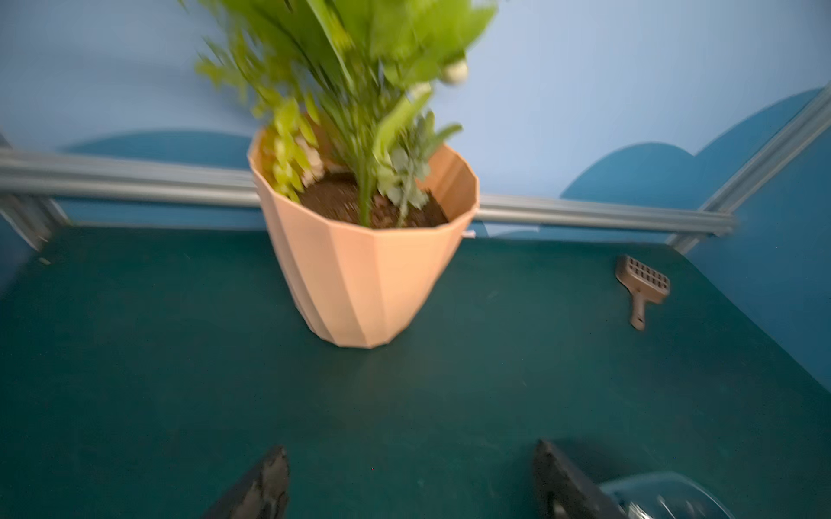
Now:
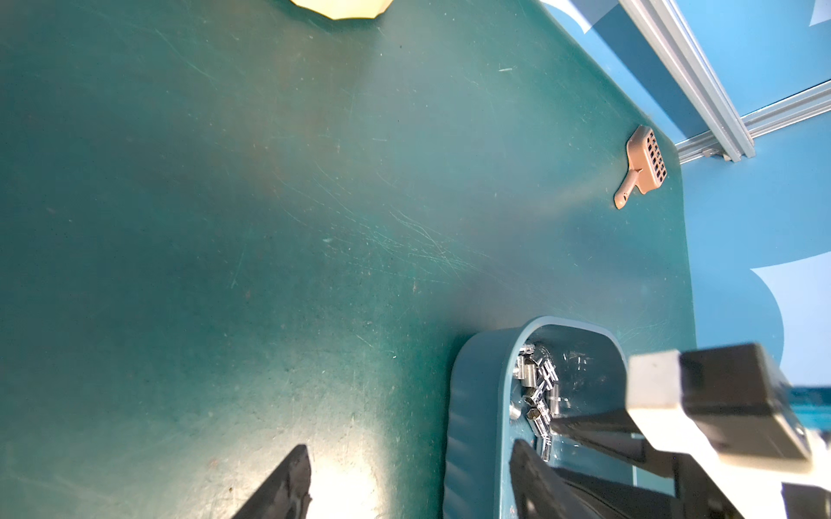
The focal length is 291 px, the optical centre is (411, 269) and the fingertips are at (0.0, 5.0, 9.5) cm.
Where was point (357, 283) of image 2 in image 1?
[450, 507]
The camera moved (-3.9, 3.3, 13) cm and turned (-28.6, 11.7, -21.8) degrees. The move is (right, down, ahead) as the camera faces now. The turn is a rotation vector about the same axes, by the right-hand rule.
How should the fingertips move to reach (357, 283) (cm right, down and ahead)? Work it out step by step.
In image 1: (450, 507)
Lens distortion: small, but non-square pixels can throw off triangulation
Estimated depth ≈ 18.7 cm
Right of the camera = (x - centre x) * depth / focal length = (357 - 411) * 18.7 / 291 = -3.5 cm
Down from the camera = (y - centre y) * depth / focal length = (283 - 269) * 18.7 / 291 = 0.9 cm
From the fingertips = (right, down, depth) - fingertips = (-3.5, 0.9, 18.7) - (0.0, 5.0, 9.5) = (-3.5, -4.1, 9.2) cm
Between the fingers? no
